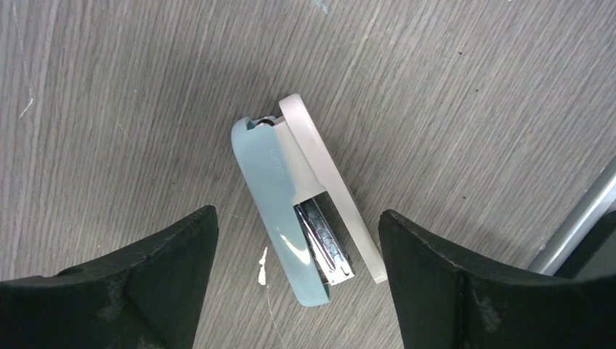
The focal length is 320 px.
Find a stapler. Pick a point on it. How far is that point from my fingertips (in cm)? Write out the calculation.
Where the fingertips would meet: at (297, 216), depth ≈ 14.9 cm
Stapler: at (289, 171), depth ≈ 13.7 cm
Ahead = object depth − fingertip depth = 13.7 − 14.9 = -1.2 cm
Right of the fingertips ≈ -0.3 cm
Down from the fingertips ≈ -2.1 cm
Distance = √(ahead² + right² + down²) = √((-1.2)² + (-0.3)² + (-2.1)²) = 2.4 cm
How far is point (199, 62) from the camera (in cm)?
14.9
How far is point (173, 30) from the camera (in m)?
0.144
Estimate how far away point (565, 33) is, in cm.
15.0
